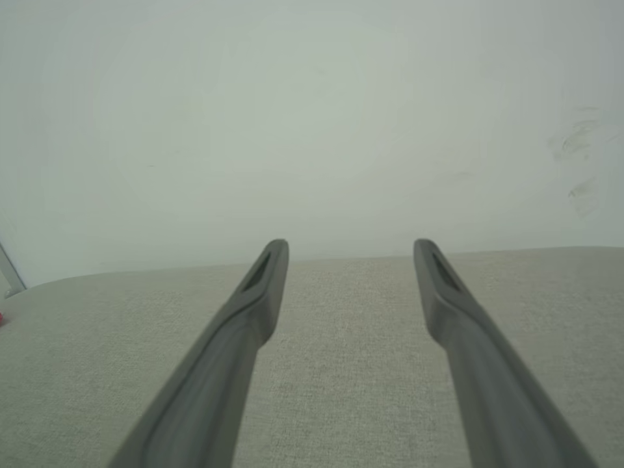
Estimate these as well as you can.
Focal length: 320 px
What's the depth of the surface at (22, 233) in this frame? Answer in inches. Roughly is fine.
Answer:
Roughly 36 in.
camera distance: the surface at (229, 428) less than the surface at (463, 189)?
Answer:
Yes.
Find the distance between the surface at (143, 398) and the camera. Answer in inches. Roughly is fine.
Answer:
Roughly 12 in.
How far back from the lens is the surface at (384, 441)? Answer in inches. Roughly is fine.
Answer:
Roughly 9 in.
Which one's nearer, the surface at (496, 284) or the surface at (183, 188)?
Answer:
The surface at (496, 284).
